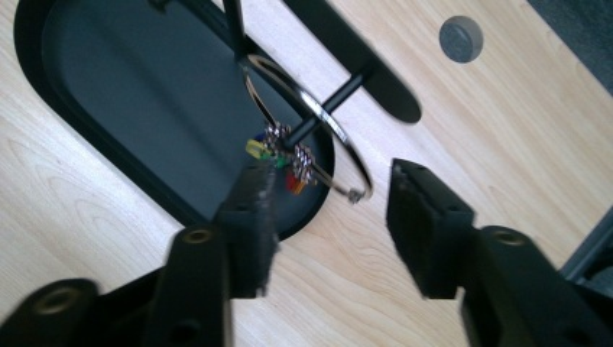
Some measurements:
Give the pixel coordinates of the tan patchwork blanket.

Not in frame

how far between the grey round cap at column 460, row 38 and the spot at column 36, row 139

41.7 cm

